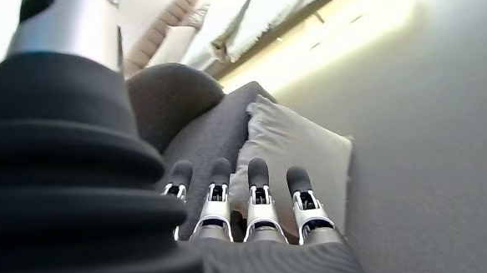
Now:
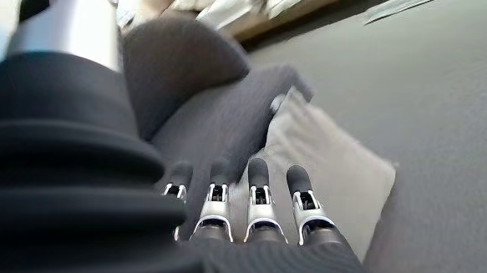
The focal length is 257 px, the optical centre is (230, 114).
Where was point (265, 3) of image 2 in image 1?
[225, 52]
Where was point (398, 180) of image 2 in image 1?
[355, 148]
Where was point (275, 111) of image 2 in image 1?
[250, 113]
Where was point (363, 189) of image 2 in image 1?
[327, 152]
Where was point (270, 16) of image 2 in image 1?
[232, 61]
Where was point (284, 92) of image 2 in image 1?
[254, 100]
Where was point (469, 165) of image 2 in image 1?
[396, 123]
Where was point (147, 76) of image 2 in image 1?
[139, 119]
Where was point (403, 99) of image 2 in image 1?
[343, 94]
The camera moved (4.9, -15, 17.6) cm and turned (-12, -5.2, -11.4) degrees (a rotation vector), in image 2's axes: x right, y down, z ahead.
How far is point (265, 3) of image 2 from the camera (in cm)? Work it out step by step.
Match in image 1: (225, 52)
Lens distortion: small
With the camera's turn undone = (225, 52) rotated by (12, 5.2, 11.4) degrees = (268, -6)
Parallax in y = -6 − 3 = -9 px, too small to triangulate
Estimated depth ≈ 161.0 cm
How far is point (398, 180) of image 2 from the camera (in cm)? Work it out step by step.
Match in image 1: (355, 148)
Lens distortion: small
With the camera's turn undone = (355, 148) rotated by (12, 5.2, 11.4) degrees = (379, 122)
Parallax in y = 122 − 180 = -58 px
Pixels from centre = 122 − 114 = 8 px
Depth = (focal length × move down − pixels from centre × move ahead) ÷ parallax = (257 × (-15) − 8 × 17.6) ÷ (-58) = (-3855 − 140.8) ÷ (-58) = -3995.8 ÷ (-58) = 68.9 cm
